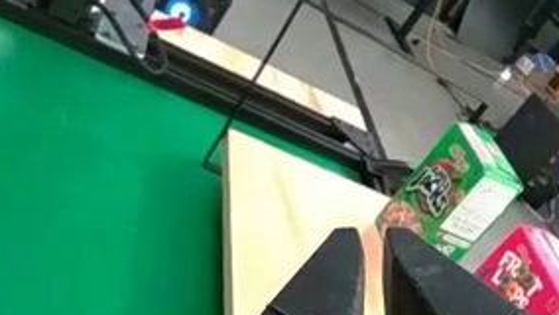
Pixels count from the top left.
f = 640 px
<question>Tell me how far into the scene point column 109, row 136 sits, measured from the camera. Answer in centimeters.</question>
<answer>55.2</answer>
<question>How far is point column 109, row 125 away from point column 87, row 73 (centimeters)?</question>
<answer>7.7</answer>
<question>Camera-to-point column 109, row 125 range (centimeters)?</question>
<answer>56.5</answer>
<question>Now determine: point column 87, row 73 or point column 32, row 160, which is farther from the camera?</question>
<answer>point column 87, row 73</answer>
